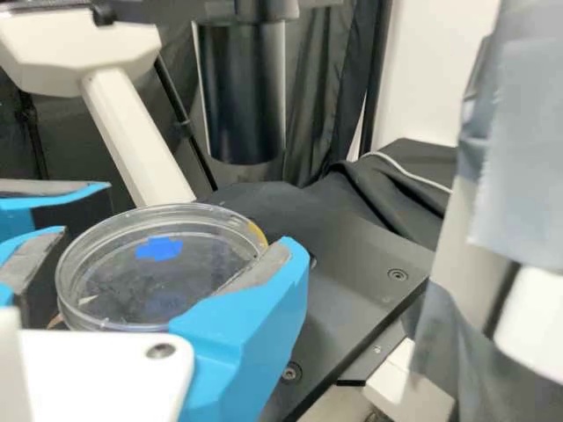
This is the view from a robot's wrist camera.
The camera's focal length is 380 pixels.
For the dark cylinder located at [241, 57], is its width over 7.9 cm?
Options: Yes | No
No
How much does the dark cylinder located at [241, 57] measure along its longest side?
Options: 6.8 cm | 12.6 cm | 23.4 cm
6.8 cm
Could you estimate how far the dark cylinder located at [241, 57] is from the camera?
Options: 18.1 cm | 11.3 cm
18.1 cm
